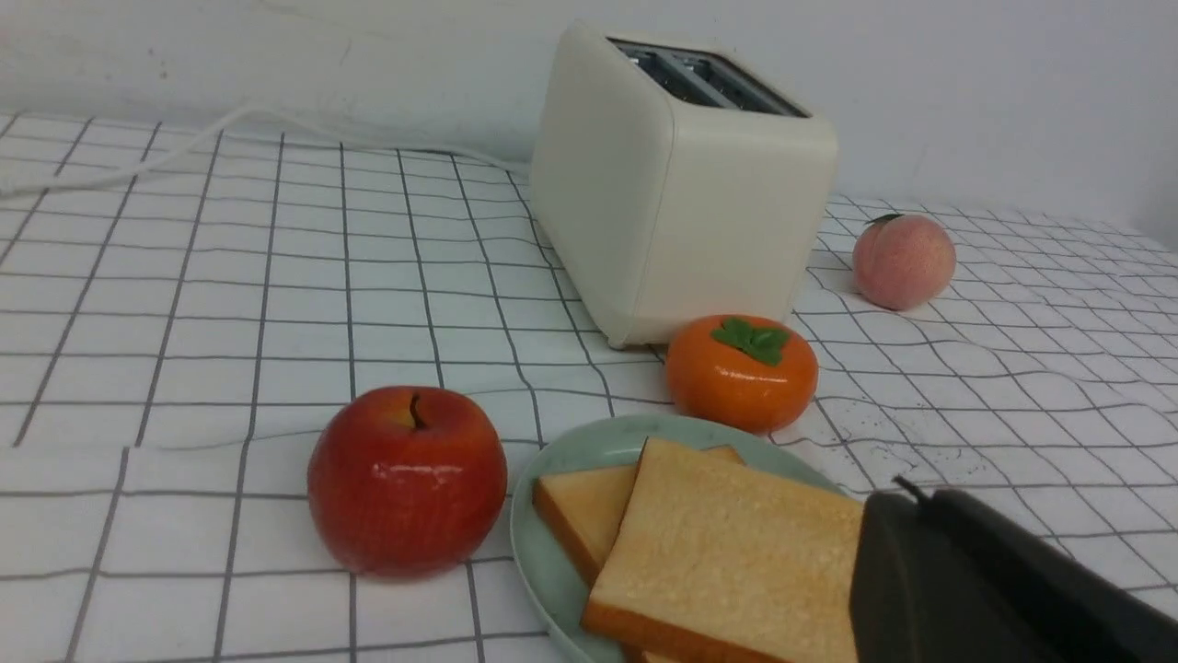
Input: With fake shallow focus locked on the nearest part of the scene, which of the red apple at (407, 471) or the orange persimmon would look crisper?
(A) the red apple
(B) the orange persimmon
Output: A
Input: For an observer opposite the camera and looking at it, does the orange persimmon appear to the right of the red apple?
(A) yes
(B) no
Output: B
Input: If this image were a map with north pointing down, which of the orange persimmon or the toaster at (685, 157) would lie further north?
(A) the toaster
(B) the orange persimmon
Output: B
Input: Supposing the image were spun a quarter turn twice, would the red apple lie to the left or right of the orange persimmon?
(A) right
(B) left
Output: A
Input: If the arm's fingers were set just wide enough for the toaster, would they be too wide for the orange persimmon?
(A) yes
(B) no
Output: A
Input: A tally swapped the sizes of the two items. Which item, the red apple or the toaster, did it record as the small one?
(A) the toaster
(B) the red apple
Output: A
